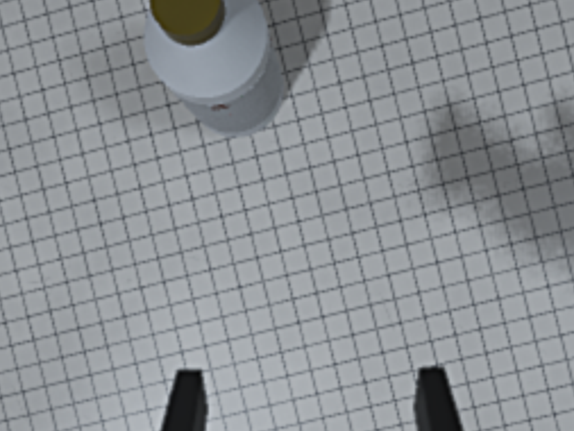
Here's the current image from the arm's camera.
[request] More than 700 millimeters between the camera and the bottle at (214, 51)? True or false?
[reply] False.
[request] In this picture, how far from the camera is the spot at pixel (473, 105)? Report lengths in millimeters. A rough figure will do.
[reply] About 408 millimeters.
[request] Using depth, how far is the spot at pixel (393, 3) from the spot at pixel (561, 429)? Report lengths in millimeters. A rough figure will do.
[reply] About 279 millimeters.
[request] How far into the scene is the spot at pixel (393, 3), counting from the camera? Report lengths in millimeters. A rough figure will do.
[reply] About 418 millimeters.
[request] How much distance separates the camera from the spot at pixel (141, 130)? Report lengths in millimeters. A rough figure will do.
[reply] About 424 millimeters.
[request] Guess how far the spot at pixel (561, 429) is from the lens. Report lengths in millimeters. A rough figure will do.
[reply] About 386 millimeters.
